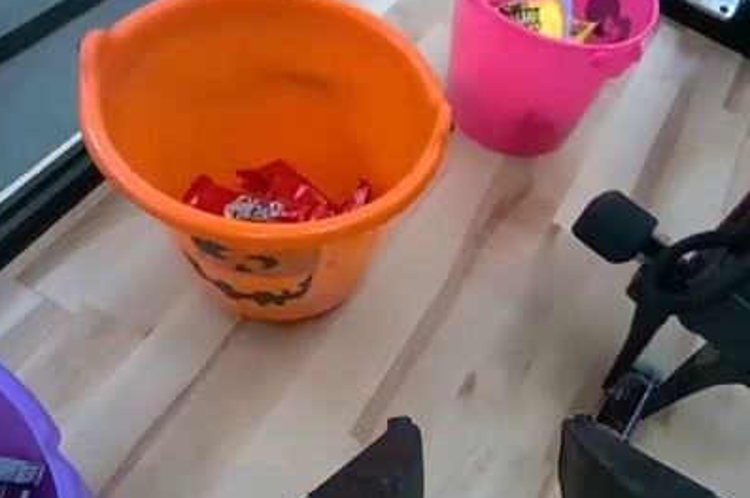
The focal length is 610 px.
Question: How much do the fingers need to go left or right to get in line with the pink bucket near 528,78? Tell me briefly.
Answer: 4.9 centimeters right or so.

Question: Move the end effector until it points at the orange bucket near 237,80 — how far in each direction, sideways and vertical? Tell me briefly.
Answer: About 12.6 centimeters left and 7.5 centimeters up.

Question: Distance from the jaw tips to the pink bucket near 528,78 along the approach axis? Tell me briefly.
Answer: 34.9 centimeters along the approach axis.

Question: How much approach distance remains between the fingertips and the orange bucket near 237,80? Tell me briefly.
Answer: Something like 28.1 centimeters.

